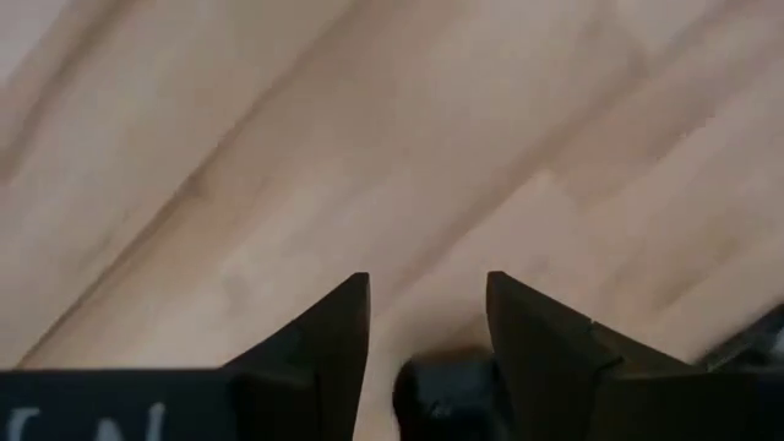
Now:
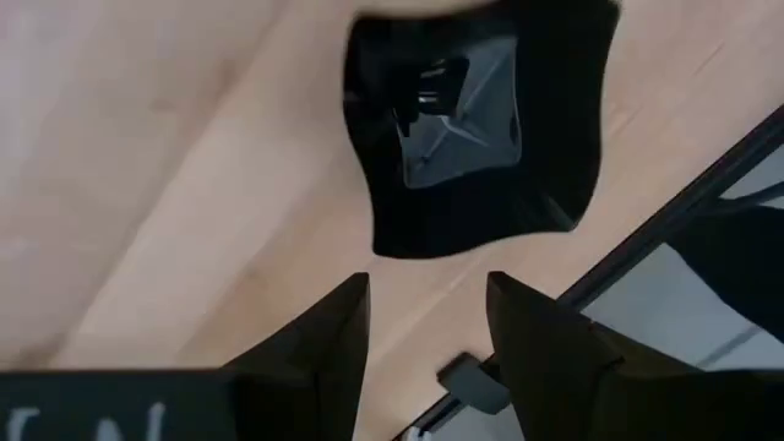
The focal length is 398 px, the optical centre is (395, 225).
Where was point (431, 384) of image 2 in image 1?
out of view
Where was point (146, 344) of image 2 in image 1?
out of view
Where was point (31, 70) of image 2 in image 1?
[222, 348]
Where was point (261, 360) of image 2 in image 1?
on the gripper
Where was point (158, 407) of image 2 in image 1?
on the gripper
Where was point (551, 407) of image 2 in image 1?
on the gripper
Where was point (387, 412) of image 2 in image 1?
out of view
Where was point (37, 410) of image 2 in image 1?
on the gripper
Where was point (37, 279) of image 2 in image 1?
out of view
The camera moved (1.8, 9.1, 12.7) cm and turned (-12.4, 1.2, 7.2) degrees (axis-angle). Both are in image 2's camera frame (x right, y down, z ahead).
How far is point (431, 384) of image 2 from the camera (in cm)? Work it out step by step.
Match in image 1: out of view, so can't triangulate
Estimated depth ≈ 25.5 cm
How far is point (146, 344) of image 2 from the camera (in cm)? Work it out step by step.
Match in image 1: out of view, so can't triangulate
Estimated depth ≈ 20.6 cm
